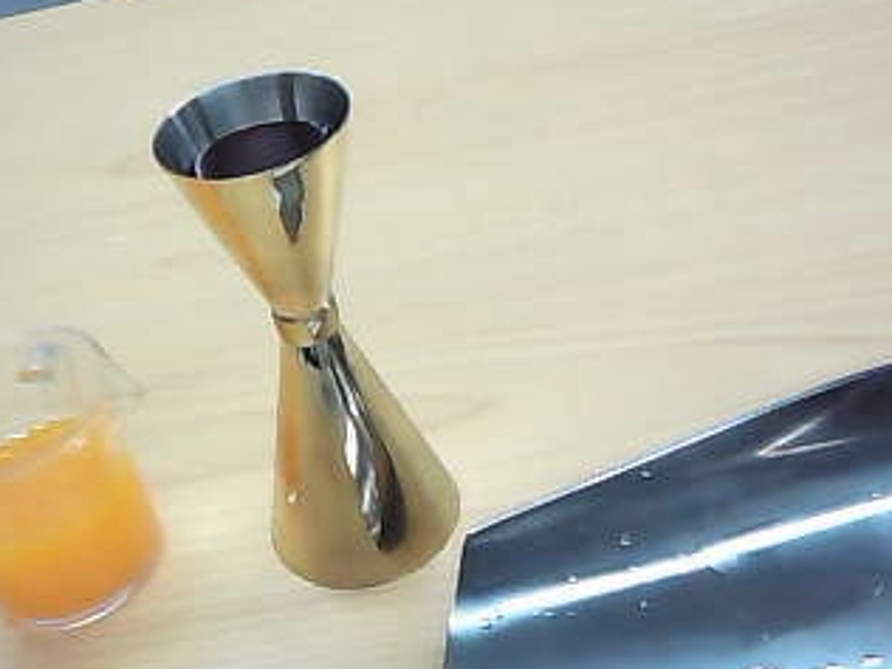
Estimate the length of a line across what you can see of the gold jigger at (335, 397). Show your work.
Actual size: about 13.1 cm
Edge pixels: (237, 80), (390, 576)
Size in the image = sqrt((390 - 237)^2 + (576 - 80)^2) = 519 px
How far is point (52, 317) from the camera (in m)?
0.459
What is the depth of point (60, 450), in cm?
31.6
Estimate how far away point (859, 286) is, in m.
0.378
